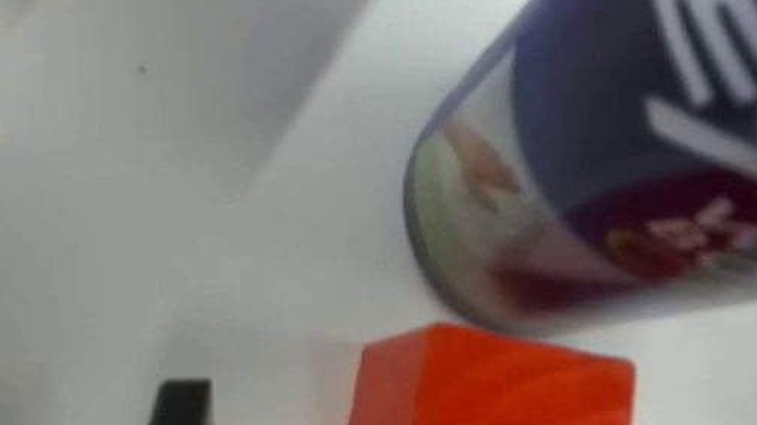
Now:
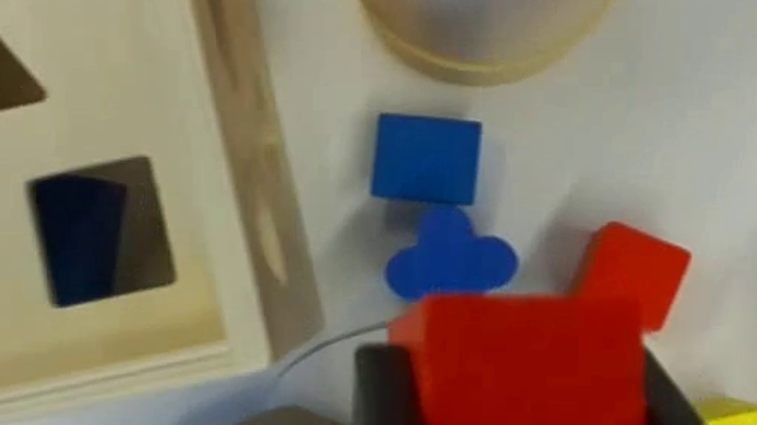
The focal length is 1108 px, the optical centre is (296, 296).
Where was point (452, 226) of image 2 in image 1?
out of view
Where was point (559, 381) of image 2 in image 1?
moved
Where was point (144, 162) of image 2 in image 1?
out of view
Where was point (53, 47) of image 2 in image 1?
out of view
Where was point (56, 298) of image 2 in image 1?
out of view
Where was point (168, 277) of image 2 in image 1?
out of view
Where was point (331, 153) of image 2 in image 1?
out of view
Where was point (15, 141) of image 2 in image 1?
out of view
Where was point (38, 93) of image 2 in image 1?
out of view
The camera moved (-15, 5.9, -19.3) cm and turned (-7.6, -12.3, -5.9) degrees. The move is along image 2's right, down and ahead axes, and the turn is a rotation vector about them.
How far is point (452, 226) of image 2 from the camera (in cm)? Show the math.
Match in image 1: out of view, so can't triangulate
Depth ≈ 36.8 cm
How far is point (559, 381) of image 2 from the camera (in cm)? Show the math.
Match in image 1: it moved, so can't triangulate
Depth ≈ 14.9 cm
